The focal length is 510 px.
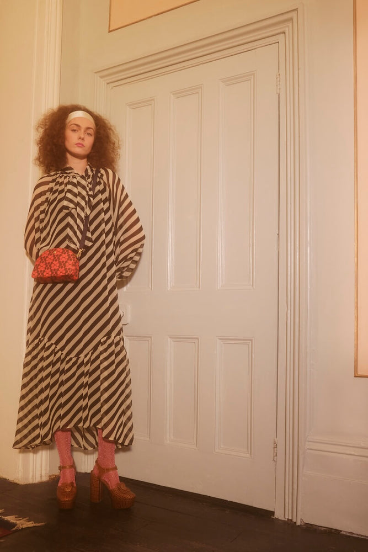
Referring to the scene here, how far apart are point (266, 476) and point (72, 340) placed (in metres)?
1.02

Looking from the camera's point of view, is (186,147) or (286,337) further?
(186,147)

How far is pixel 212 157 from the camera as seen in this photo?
8.09ft

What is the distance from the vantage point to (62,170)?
2.43 metres

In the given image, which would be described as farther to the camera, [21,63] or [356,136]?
[21,63]

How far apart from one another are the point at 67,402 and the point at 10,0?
7.50 feet

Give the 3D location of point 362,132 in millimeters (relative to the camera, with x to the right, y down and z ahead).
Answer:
(722, -580, 2053)

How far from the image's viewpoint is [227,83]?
246 centimetres

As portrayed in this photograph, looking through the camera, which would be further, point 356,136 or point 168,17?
point 168,17

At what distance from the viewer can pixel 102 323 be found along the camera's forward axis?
226 cm

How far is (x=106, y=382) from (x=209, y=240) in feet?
2.66

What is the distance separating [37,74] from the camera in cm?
271

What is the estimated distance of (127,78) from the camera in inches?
109

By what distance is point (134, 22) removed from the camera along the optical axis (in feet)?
8.91

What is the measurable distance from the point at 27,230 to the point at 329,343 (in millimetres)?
1477

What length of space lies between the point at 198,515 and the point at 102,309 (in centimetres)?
96

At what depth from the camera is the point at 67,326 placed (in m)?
2.24

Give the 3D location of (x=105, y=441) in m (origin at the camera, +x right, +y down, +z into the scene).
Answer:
(-0.35, 0.74, 2.26)

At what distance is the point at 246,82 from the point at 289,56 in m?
0.24

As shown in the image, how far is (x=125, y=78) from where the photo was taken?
9.10ft

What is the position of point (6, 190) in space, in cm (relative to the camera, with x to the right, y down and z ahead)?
(-97, -47, 277)
